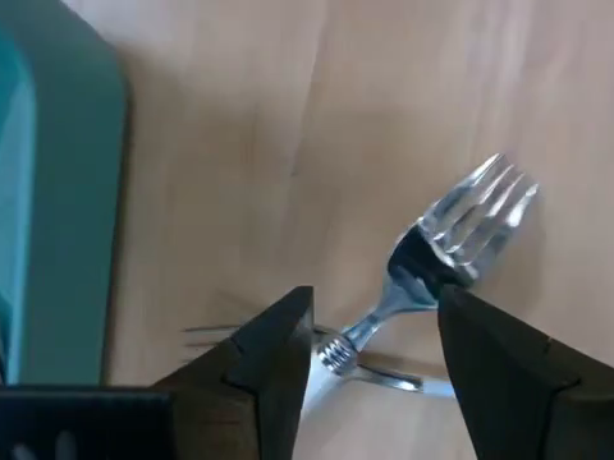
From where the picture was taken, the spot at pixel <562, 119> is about 12.3 centimetres away.
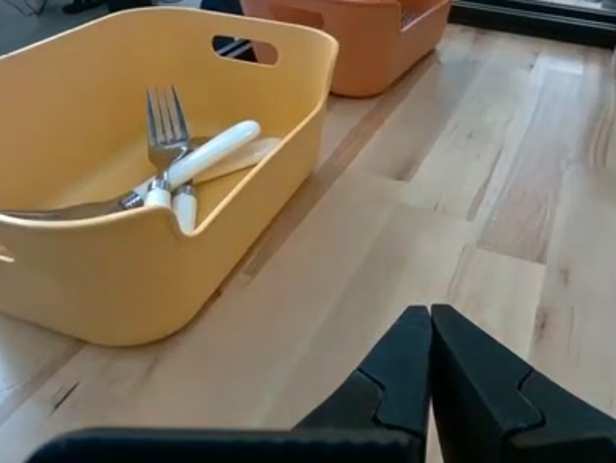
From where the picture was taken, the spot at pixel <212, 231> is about 21.9 centimetres away.
